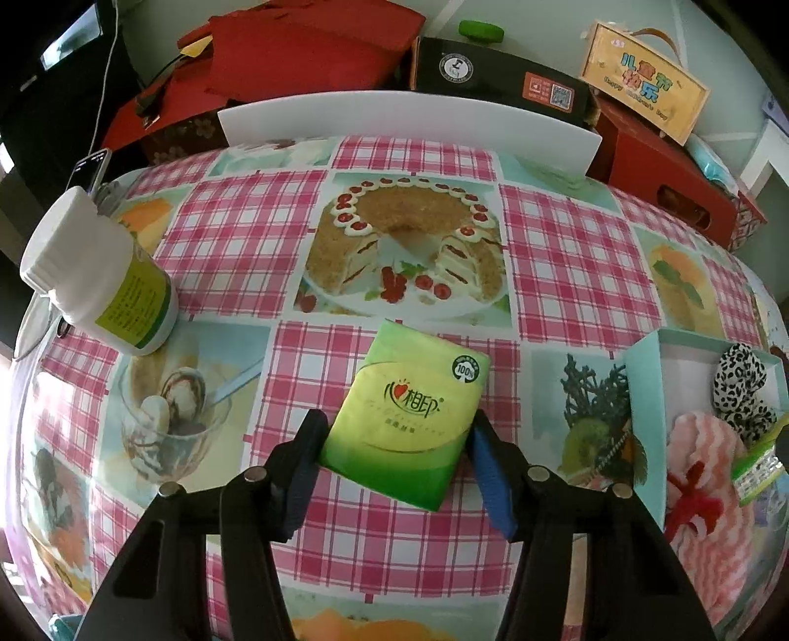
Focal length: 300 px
From which side should air be blown at the white bottle located at x=138, y=305 to move it away from the photo's middle, left or right? Answer in JSON.
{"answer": "right"}
Turn the photo upside down with a half-turn. Is the white bottle located at x=138, y=305 then to the left or right of the green tissue pack located at x=398, y=432? Answer in JSON.
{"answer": "right"}
Which is nearer to bumping into the top border of the picture: the green tissue pack located at x=398, y=432 or the white bottle located at x=138, y=305? Answer in JSON.
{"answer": "the white bottle"}
